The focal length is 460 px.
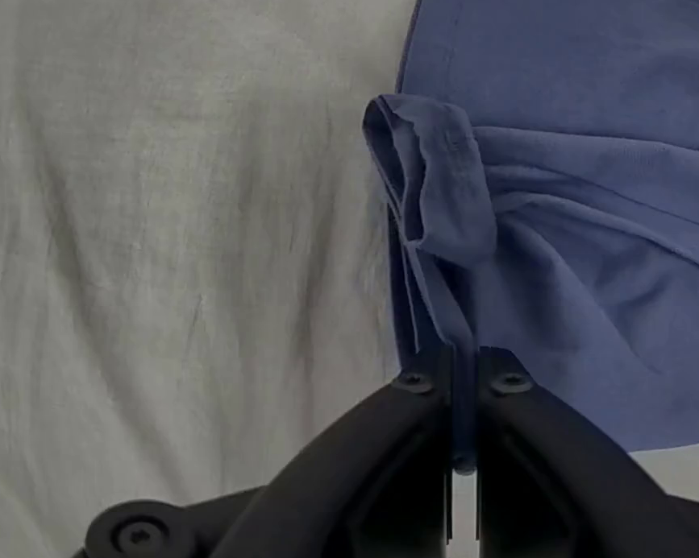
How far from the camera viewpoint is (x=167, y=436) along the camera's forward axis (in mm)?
173

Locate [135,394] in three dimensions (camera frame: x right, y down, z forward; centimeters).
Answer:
(-8.7, 5.1, 17.7)

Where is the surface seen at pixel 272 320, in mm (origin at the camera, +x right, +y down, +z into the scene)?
(-30, 16, 179)

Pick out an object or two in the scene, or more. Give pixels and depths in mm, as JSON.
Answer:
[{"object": "shirt", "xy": [656, 188], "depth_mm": 167}]

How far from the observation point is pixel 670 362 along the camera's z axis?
6.28 inches

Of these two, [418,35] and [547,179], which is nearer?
[547,179]

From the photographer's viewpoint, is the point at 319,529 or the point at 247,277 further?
the point at 247,277

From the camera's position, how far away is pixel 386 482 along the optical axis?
75 millimetres

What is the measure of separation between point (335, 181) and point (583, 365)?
0.406 ft

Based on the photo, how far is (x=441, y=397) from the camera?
9.2 cm

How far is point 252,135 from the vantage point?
19.4cm

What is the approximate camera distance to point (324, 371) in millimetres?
174

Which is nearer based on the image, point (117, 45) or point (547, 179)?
point (547, 179)

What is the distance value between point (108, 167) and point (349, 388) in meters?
0.144

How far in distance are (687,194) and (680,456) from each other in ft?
0.392

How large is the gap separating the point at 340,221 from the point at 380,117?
4.7 cm

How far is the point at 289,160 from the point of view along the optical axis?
0.624 feet

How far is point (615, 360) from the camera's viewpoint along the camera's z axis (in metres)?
0.160
